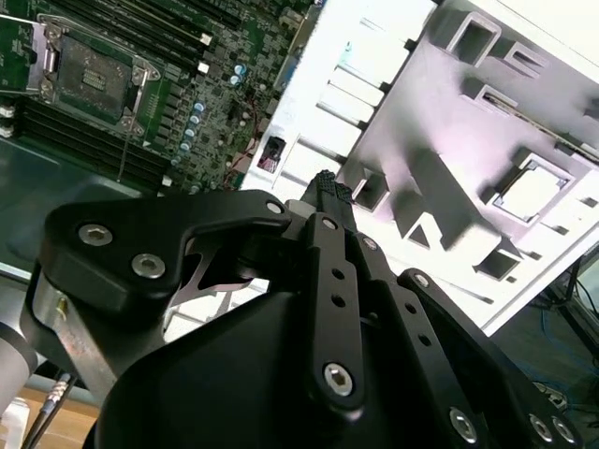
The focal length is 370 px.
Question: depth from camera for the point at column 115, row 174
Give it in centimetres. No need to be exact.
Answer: It's 37 centimetres away.

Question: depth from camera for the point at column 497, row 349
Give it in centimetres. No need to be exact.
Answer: It's 10 centimetres away.

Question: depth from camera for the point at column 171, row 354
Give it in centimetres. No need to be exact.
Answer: It's 6 centimetres away.

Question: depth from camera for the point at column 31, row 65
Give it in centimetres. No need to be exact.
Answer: It's 31 centimetres away.

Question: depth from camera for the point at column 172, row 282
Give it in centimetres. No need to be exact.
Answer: It's 7 centimetres away.

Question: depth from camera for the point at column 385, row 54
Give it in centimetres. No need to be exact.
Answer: It's 32 centimetres away.

